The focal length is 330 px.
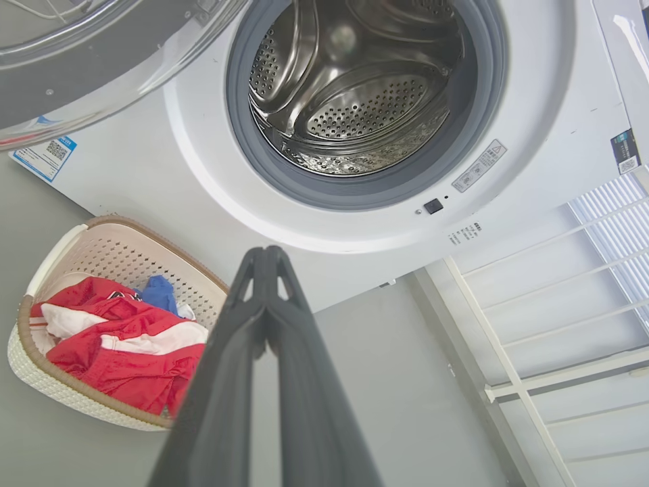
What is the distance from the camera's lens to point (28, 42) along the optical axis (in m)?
0.205

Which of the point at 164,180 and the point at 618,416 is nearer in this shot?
the point at 164,180

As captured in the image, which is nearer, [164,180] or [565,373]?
[164,180]

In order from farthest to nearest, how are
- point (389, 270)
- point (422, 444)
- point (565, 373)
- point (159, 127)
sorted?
1. point (565, 373)
2. point (422, 444)
3. point (389, 270)
4. point (159, 127)

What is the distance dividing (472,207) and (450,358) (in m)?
1.403

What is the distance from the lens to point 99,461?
1.379 ft

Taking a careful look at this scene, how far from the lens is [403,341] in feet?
4.647

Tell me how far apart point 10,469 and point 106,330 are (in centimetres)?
19.0

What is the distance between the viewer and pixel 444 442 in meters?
1.295

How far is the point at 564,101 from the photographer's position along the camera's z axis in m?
0.413

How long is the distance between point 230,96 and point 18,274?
40.6 centimetres

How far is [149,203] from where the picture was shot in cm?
51.8

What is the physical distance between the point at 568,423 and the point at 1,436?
1.793 metres

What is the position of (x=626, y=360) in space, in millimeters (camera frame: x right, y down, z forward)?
(1092, 425, 1300)

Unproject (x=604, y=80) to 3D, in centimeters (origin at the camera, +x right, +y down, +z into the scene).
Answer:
(31.8, -18.6, 39.7)

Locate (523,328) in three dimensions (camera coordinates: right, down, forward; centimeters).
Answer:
(89.2, 38.3, 161.1)

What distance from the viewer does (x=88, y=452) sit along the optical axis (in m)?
0.413

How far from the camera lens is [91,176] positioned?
482 millimetres

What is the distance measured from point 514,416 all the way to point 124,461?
1.627m

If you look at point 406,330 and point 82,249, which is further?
point 406,330

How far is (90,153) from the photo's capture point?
45.3cm

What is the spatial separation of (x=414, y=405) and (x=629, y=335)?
869 mm

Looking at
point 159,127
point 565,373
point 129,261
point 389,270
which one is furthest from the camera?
point 565,373
